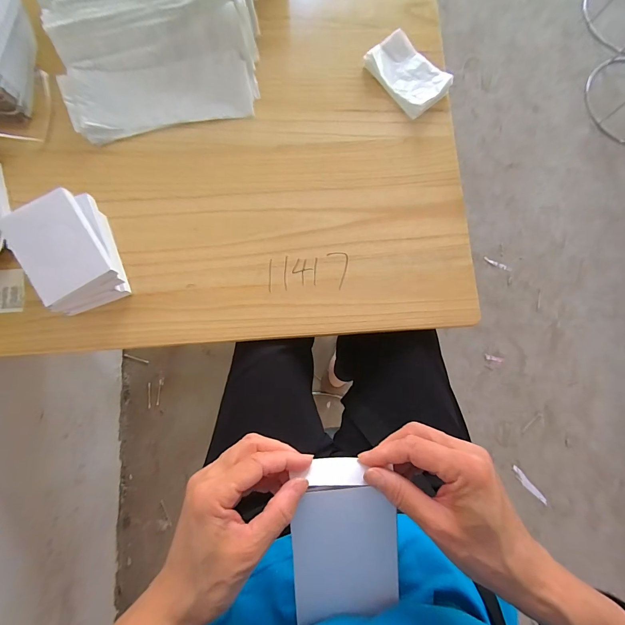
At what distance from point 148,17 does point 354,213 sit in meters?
0.39

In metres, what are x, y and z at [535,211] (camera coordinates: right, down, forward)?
(0.701, -0.317, 1.009)

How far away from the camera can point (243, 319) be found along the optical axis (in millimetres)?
463

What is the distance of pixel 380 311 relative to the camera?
0.47m

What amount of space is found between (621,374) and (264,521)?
117.6 centimetres

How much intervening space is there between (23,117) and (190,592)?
0.62m

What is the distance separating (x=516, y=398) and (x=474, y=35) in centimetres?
118.2

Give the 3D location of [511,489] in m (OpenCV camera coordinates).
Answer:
(0.554, 0.492, 0.894)

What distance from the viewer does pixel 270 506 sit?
0.755ft

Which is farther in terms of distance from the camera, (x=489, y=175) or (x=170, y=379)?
(x=489, y=175)

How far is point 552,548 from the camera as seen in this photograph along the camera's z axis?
87.5 centimetres

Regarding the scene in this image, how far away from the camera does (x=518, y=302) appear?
964mm

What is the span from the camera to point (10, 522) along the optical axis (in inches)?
20.95

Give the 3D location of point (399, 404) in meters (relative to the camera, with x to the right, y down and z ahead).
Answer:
(0.127, 0.134, 0.468)

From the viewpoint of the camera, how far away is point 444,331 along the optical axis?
932mm

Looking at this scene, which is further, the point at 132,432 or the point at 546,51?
the point at 546,51

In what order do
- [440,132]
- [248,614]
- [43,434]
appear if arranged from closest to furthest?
[248,614], [440,132], [43,434]

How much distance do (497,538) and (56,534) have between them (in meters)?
0.78

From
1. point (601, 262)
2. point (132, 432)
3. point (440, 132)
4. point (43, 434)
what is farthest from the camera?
point (601, 262)

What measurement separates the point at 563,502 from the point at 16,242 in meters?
1.31

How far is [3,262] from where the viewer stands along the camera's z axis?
0.43 m

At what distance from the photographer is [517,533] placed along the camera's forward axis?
0.692ft

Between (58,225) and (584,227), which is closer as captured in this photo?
(58,225)
